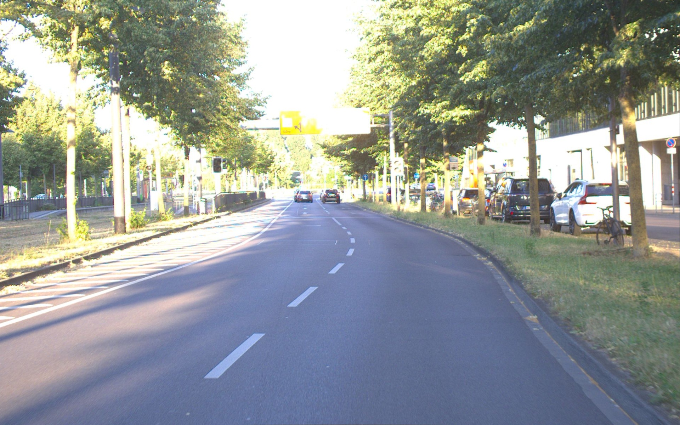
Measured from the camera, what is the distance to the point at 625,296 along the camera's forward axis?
13594 millimetres

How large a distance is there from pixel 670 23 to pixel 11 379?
43.6 ft

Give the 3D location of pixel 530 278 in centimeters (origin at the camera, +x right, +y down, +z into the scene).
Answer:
(279, 102, 1760)

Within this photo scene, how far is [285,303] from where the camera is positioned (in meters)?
15.4

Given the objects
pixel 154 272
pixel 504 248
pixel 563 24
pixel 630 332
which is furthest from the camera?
pixel 504 248

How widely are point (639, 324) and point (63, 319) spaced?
6352mm

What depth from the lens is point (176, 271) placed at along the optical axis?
20640mm

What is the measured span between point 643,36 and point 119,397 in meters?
13.7

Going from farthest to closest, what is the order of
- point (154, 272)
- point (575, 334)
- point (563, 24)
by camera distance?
1. point (563, 24)
2. point (154, 272)
3. point (575, 334)

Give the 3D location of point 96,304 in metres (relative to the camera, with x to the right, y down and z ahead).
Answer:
(-3.04, 1.21, 15.32)

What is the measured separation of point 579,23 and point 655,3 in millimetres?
1921

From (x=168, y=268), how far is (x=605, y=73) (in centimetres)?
921

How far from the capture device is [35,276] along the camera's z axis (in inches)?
766

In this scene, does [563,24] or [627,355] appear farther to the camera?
[563,24]

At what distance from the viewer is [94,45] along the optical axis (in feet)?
107

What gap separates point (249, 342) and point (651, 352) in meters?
4.08

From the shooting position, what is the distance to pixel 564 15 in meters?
22.3

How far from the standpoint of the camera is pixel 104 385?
29.8 feet

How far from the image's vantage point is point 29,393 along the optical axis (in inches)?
345

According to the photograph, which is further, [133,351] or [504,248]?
[504,248]

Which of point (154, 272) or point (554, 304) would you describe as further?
point (154, 272)

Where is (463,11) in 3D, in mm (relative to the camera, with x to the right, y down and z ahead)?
(3222, -4997, 31005)

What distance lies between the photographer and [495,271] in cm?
2128
